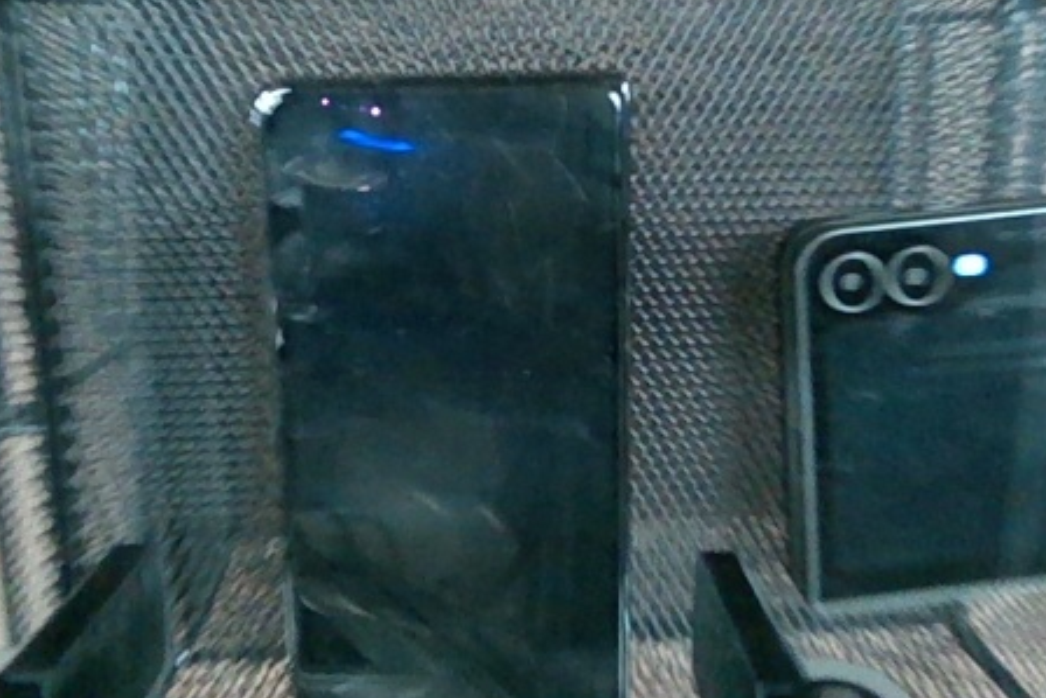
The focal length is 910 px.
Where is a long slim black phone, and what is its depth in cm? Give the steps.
Position in the image: (444, 407)
Opposite edges: (281, 437), (619, 437)
Span in the image = 619 − 281 = 338 px
True span ≈ 6.7 cm
Depth = focal length × true span / span in the image = 910 × 6.7 / 338 = 18.0 cm
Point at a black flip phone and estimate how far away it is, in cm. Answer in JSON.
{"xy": [967, 407], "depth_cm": 18.3}
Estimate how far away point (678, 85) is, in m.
0.306
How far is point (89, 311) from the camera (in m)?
0.207
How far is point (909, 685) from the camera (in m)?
0.258
